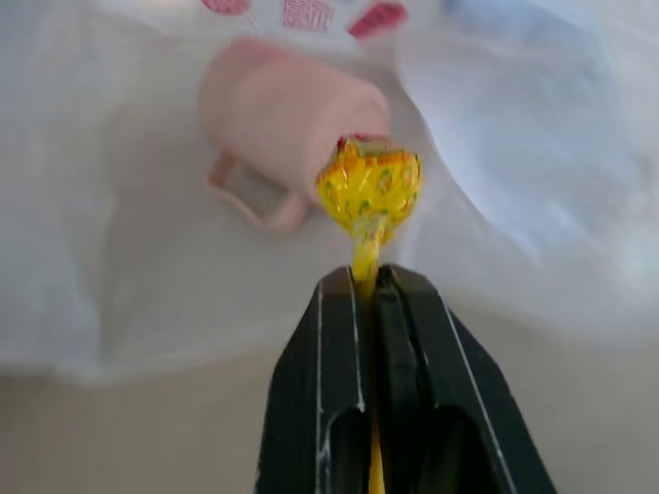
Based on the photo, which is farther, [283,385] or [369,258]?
[369,258]

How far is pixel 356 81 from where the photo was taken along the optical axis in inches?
7.72

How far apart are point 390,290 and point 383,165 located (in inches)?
1.32

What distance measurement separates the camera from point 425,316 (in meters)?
0.07

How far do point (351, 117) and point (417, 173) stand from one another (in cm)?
10.5

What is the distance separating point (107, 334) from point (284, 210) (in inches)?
4.39

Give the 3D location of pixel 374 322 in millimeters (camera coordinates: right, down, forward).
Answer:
(9, 14, 73)

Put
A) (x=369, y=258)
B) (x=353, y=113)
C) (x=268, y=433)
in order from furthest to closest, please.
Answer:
(x=353, y=113), (x=369, y=258), (x=268, y=433)

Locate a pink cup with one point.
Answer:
(288, 125)

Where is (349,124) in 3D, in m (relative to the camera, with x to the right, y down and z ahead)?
(0.012, -0.059, 0.198)

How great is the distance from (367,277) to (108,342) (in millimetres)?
168

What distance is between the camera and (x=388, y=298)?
0.247ft

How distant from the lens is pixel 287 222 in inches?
8.91

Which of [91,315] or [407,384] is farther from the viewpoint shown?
[91,315]

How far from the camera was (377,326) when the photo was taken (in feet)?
0.23

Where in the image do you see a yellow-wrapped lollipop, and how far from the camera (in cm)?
(370,184), 9.8 cm

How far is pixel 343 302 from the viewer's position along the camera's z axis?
73 millimetres

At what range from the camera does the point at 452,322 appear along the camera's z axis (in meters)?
0.07

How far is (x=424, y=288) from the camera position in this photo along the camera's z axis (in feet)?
0.25
